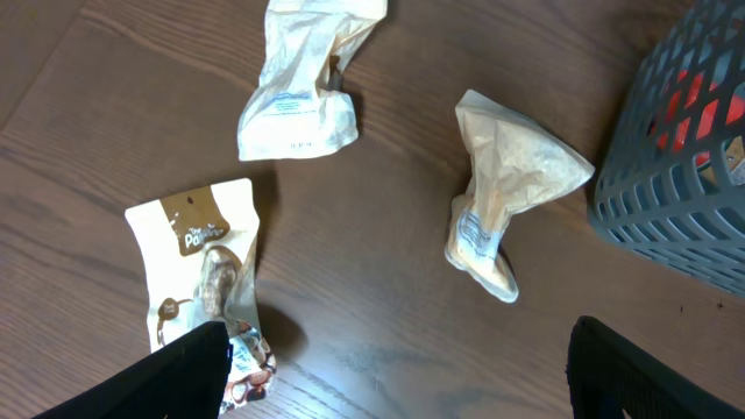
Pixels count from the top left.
> Should a rope on the tan packet at pixel (194, 227) be pulled leftwards to centre it in the frame?
no
> If the robot kept only the left half of the image, would the cream packet at pixel (529, 169) still be visible?
no
> Someone directly behind the camera, looking where it looks, wants to face the cream packet at pixel (529, 169). Should they turn left or right?
right
> If the gripper was sweeping rightward in the camera view to line up with the tan packet at pixel (194, 227) and stopped now, which describes its error, overshot or stopped short?
overshot
